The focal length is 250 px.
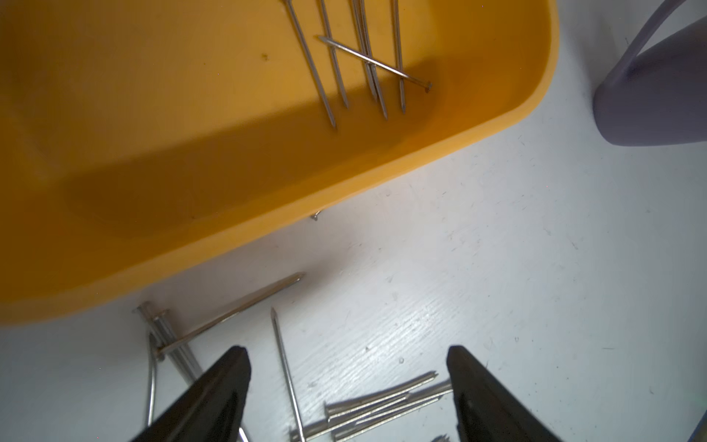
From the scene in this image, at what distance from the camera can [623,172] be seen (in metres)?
0.227

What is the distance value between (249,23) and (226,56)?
22mm

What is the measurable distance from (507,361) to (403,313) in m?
0.094

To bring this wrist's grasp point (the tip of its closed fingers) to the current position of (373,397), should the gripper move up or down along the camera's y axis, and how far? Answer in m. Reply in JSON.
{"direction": "down", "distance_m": 0.052}

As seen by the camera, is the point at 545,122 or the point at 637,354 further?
the point at 637,354

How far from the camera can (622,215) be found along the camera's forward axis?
0.224 meters

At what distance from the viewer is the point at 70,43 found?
0.111 m

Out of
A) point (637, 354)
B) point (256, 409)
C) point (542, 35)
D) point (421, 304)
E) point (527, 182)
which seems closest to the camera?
point (542, 35)

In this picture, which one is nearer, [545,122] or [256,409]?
[256,409]

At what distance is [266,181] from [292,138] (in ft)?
0.088

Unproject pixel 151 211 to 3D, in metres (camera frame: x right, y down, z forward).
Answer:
(-0.094, -0.002, 0.118)

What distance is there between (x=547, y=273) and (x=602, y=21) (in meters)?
0.224

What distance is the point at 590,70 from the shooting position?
8.62 inches

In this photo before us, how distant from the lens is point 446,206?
0.557 ft

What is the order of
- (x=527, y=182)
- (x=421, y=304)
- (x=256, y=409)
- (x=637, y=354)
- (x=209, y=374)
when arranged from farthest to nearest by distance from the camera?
(x=637, y=354), (x=527, y=182), (x=421, y=304), (x=256, y=409), (x=209, y=374)

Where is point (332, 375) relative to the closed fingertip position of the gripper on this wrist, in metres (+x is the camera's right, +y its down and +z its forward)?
(-0.010, 0.035, 0.047)

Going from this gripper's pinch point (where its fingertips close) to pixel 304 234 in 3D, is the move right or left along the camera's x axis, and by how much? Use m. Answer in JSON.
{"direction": "left", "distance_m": 0.026}

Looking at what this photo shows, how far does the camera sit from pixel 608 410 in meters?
0.209

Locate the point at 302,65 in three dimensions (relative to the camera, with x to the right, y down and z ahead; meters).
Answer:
(-0.027, -0.081, 0.141)

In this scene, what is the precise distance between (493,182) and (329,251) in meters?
0.131

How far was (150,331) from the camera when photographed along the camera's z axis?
11.8 cm

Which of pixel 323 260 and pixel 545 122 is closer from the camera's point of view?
pixel 323 260

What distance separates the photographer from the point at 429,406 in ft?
0.524

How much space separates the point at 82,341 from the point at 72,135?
0.284 feet

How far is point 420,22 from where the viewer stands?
0.164m

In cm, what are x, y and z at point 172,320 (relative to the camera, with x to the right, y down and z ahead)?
(-8.6, 4.7, 12.0)

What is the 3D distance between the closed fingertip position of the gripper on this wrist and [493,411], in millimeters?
48
